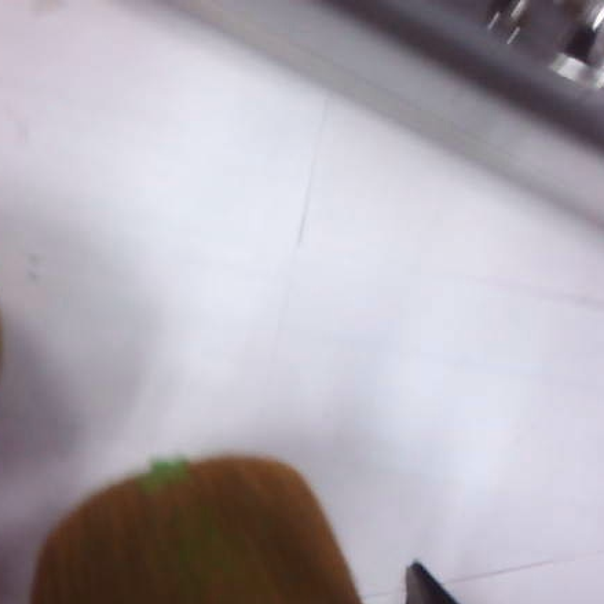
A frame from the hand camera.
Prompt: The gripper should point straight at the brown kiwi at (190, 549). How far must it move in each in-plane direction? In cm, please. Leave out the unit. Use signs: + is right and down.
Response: (0.0, -0.5)

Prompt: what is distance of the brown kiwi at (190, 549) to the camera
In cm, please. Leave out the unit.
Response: 9.3

